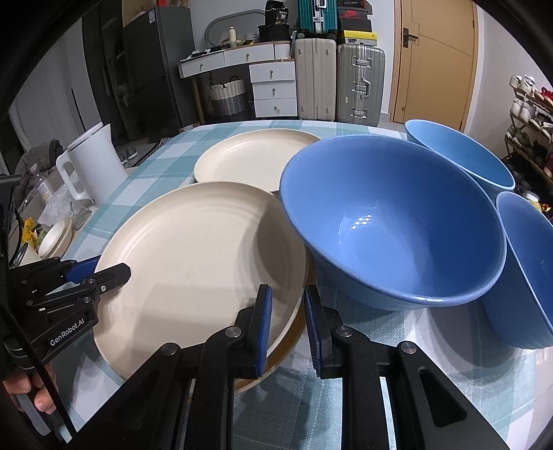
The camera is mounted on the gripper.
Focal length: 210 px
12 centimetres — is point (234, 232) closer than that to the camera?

no

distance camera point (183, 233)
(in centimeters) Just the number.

19.7

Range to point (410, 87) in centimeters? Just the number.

153.1

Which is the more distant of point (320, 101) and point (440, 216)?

point (320, 101)

